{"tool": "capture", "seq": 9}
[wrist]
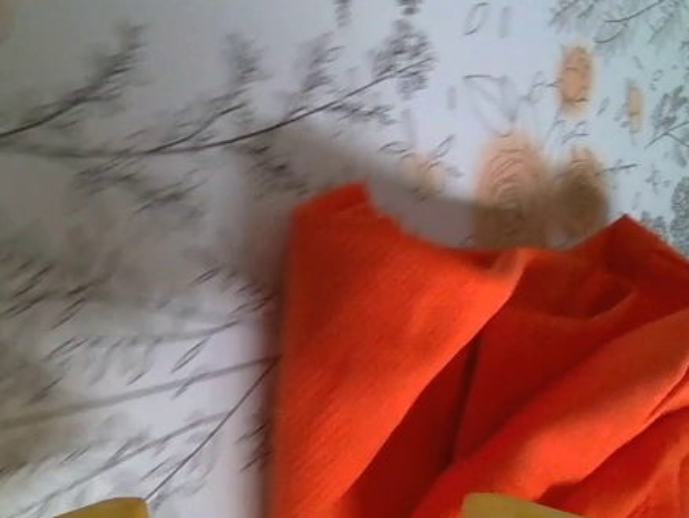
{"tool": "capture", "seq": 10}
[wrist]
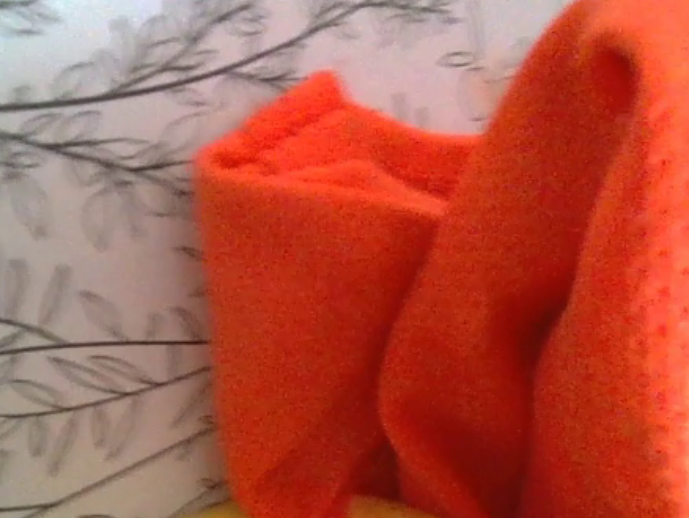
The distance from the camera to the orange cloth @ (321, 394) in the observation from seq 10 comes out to 7.8 centimeters.
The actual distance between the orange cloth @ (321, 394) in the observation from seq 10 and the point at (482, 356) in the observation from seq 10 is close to 2.1 centimeters.
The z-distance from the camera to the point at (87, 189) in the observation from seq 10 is 6.5 centimeters.
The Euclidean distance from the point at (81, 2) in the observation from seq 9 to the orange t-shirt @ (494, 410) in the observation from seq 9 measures 12.8 centimeters.
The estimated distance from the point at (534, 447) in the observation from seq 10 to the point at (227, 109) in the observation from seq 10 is 5.5 centimeters.
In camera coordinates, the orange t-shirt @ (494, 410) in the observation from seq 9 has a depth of 15.7 centimeters.
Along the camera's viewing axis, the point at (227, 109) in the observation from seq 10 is 7.7 centimeters out.
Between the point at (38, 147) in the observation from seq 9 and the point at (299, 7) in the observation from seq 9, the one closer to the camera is the point at (38, 147) in the observation from seq 9.
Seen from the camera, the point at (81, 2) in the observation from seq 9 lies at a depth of 10.1 centimeters.
